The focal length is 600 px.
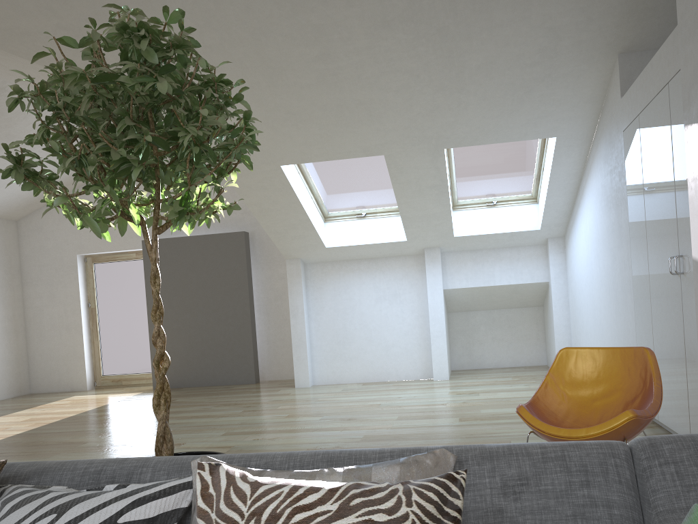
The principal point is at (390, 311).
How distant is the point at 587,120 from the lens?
17.9ft

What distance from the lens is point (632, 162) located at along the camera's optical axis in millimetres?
4503

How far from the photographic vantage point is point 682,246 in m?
3.58

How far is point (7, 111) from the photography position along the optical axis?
22.8 feet

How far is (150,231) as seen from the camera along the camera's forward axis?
369 inches

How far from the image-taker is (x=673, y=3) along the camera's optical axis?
168 inches

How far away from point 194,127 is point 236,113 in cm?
37

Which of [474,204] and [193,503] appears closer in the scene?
[193,503]

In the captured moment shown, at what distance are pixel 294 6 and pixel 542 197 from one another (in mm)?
3728

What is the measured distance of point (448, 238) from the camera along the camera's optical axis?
7574 mm

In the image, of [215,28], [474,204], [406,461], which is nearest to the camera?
[406,461]

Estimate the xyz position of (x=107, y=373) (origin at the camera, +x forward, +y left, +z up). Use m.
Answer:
(9.76, 4.57, -0.99)

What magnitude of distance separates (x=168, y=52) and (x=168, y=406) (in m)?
1.09

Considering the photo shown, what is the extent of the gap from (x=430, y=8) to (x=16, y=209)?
787 centimetres

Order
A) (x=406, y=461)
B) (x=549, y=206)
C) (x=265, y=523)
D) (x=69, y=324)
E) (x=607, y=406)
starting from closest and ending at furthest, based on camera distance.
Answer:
(x=265, y=523), (x=406, y=461), (x=607, y=406), (x=549, y=206), (x=69, y=324)

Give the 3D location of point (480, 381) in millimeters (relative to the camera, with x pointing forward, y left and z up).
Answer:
(7495, -1115, -852)

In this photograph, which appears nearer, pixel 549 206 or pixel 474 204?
pixel 549 206

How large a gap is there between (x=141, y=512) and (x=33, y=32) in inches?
175

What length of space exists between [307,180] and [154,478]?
5766mm

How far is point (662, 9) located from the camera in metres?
4.31

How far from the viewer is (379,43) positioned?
4562 mm

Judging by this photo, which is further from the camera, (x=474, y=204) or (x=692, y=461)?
(x=474, y=204)

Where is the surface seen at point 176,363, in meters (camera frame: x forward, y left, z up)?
(9.03, 3.21, -0.76)
